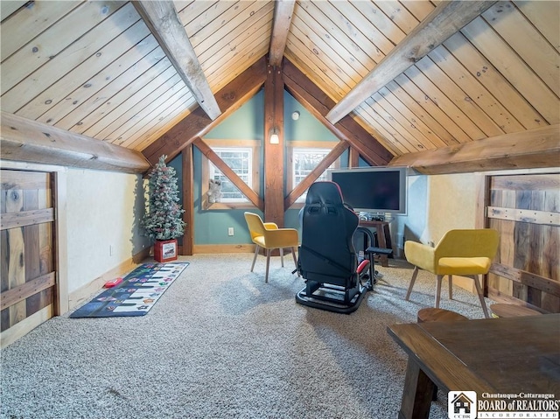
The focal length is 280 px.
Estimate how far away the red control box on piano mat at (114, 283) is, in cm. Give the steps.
Edges: (103, 286), (122, 279)
True size ≈ 23.4 cm
Apparent size = √((122 - 103)² + (286 - 279)²) = 20 px
Distance = focal length × true size / apparent size = 280 × 23.4 / 20 = 327.6 cm
